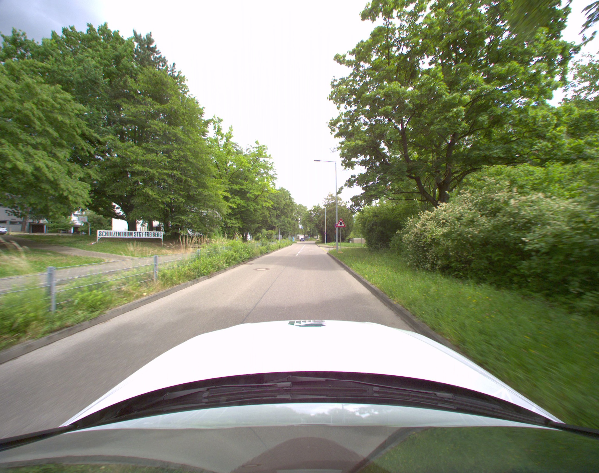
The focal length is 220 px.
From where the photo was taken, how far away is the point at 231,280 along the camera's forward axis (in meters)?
8.04

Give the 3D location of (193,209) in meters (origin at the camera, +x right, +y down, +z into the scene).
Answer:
(-9.63, -2.24, 19.54)

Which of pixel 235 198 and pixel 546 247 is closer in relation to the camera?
pixel 546 247

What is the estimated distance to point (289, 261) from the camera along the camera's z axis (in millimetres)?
13738

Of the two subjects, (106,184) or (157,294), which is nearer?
(157,294)

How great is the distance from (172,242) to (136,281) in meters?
15.9

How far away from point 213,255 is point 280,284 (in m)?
4.44

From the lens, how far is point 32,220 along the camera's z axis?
195ft

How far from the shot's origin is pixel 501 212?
5.23 meters

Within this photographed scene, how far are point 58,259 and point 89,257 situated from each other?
1.29 m

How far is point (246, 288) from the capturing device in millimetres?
6661

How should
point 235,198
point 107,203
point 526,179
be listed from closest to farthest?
point 526,179 → point 107,203 → point 235,198

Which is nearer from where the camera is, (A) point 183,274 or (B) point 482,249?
(B) point 482,249

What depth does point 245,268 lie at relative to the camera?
11.0m

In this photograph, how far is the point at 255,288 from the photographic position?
6639mm

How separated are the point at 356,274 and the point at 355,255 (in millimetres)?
6213

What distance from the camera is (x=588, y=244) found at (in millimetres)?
3659

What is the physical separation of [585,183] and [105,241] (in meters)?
23.2

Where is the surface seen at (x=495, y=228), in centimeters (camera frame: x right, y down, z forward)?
(510, -19, 597)

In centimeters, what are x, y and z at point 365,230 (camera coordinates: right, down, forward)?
(551, -41, 2008)

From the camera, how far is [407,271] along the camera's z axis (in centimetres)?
723

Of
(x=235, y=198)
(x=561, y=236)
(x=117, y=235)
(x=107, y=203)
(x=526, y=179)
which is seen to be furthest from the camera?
(x=235, y=198)

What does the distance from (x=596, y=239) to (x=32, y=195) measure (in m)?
18.7
